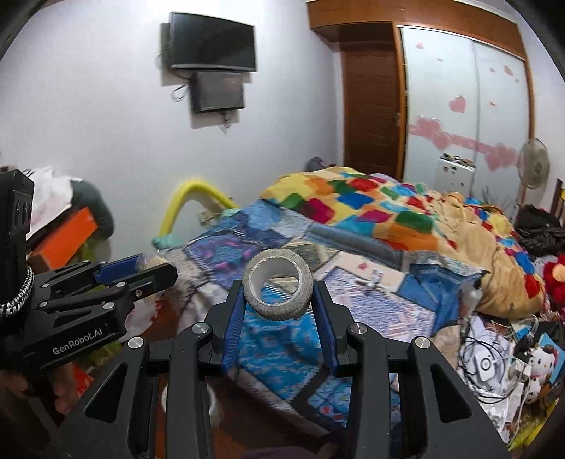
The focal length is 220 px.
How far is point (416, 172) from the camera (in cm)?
182.1
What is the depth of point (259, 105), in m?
1.568
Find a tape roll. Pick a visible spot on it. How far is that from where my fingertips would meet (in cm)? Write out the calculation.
Where the fingertips would meet: at (277, 294), depth ≈ 12.9 cm
Tape roll: at (269, 263), depth ≈ 12.3 cm
Forward = object depth - fingertip depth = 12.3 - 12.9 = -0.6 cm
Right of the fingertips ≈ -0.4 cm
Down from the fingertips ≈ -1.9 cm
Total distance = √(forward² + right² + down²) = √((-0.6)² + (-0.4)² + (-1.9)²) = 2.0 cm
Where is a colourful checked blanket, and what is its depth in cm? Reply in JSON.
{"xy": [410, 217], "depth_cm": 67.4}
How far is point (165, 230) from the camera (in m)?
1.225
